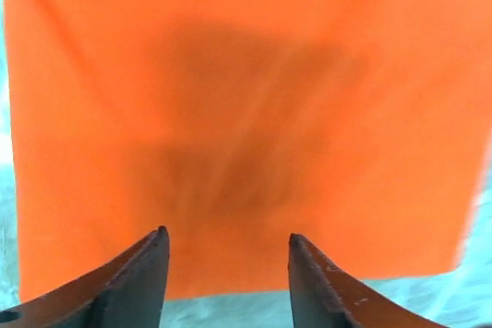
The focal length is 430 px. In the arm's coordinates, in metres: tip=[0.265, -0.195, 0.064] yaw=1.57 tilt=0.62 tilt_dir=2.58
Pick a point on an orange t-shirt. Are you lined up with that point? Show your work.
Orange t-shirt: pixel (246, 112)
Going straight down, the gripper lands at: (192, 192)
Error right in the image ≈ 0.025 m
Error up in the image ≈ 0.035 m
Image right, in the arm's axes = (cos(yaw), sin(yaw)) = (cos(1.57), sin(1.57)) = (0.001, 1.000)
Image up, in the arm's axes = (-sin(yaw), cos(yaw)) = (-1.000, 0.001)
Move = error right · image right + error up · image up = 0.025 · (0.001, 1.000) + 0.035 · (-1.000, 0.001) = (-0.035, 0.025) m
Target = tip + move = (0.265, -0.195) + (-0.035, 0.025) = (0.230, -0.170) m
Length of the move = √((-0.035)² + 0.025²) = 0.043 m
Lined up (within 0.02 m)? 0.043 ≥ 0.02, so no
